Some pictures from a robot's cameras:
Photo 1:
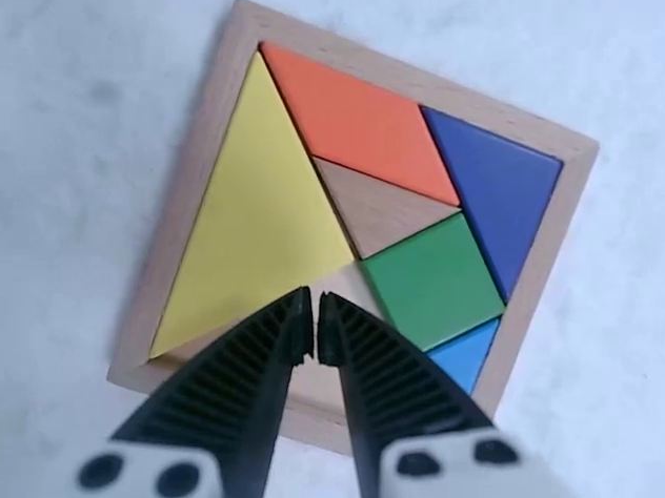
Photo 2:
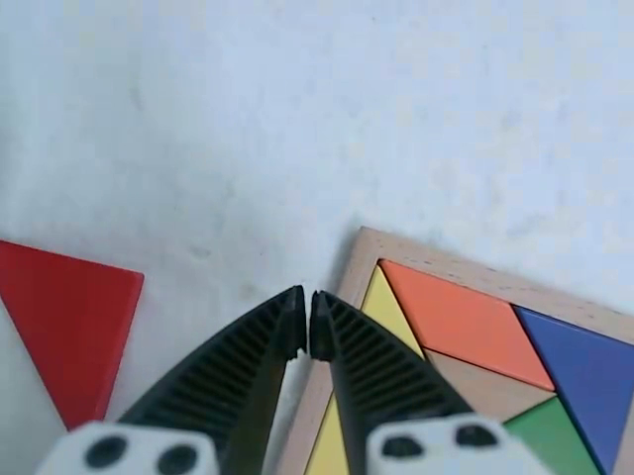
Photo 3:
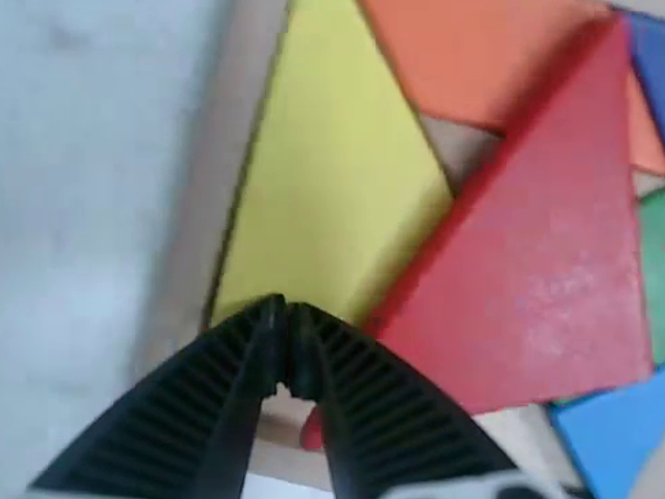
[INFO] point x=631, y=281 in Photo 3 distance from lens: 11.6 cm
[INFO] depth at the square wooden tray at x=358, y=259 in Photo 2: 17.4 cm
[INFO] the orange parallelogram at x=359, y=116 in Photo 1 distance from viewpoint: 15.0 cm
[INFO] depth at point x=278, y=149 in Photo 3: 11.3 cm
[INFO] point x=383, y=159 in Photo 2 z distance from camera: 18.5 cm
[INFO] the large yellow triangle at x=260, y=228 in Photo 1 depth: 15.2 cm
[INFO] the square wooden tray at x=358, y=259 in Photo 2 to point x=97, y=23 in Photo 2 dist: 15.9 cm
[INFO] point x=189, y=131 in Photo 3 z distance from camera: 11.7 cm
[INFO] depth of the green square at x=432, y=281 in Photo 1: 15.2 cm
